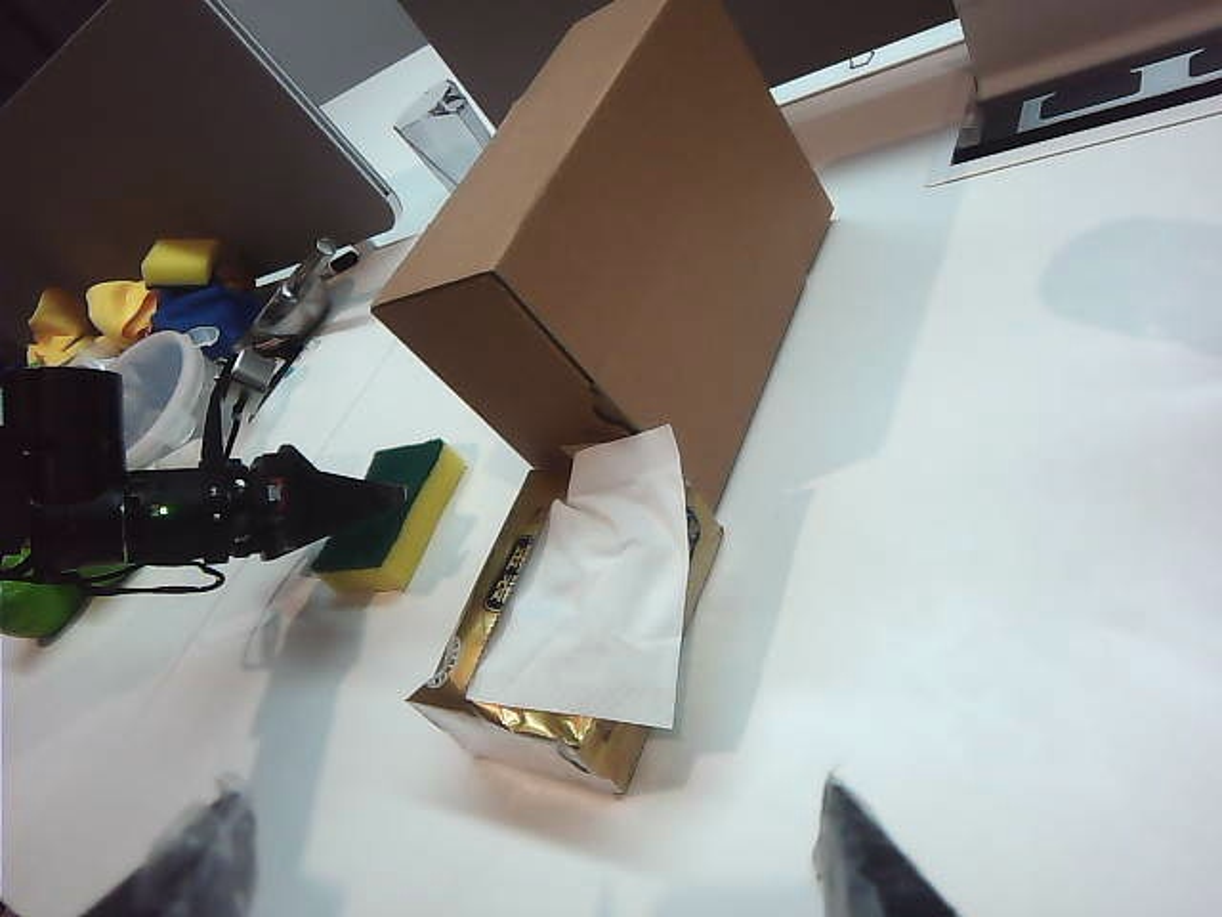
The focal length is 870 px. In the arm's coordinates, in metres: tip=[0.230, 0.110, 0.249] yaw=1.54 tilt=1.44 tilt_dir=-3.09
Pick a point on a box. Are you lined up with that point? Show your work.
Box: pixel (611, 230)
Going straight down, the gripper lands: below the picture
Gap right in the picture: about -0.045 m
Gap up in the picture: about 0.310 m
Picture right, in the arm's axes = (cos(yaw), sin(yaw)) = (cos(1.54), sin(1.54)) = (0.031, 1.000)
Picture up, in the arm's axes = (-sin(yaw), cos(yaw)) = (-1.000, 0.031)
Move = gap right * picture right + gap up * picture up = -0.045 * (0.031, 1.000) + 0.310 * (-1.000, 0.031) = (-0.311, -0.035) m
New position = tip + move = (0.230, 0.110) + (-0.311, -0.035) = (-0.081, 0.075) m
Distance to move = sqrt((-0.311)^2 + (-0.035)^2) = 0.313 m
Lined up (within 0.02 m)? 0.313 >= 0.02, so no
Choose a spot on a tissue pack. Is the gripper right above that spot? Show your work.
Tissue pack: pixel (575, 633)
Going straight down, the gripper lands: below the picture
Gap right in the picture: about -0.113 m
Gap up in the picture: about 0.176 m
Picture right, in the arm's axes = (cos(yaw), sin(yaw)) = (cos(1.54), sin(1.54)) = (0.031, 1.000)
Picture up, in the arm's axes = (-sin(yaw), cos(yaw)) = (-1.000, 0.031)
Move = gap right * picture right + gap up * picture up = -0.113 * (0.031, 1.000) + 0.176 * (-1.000, 0.031) = (-0.180, -0.108) m
New position = tip + move = (0.230, 0.110) + (-0.180, -0.108) = (0.050, 0.002) m
Distance to move = sqrt((-0.180)^2 + (-0.108)^2) = 0.210 m
Lined up (within 0.02 m)? 0.210 >= 0.02, so no
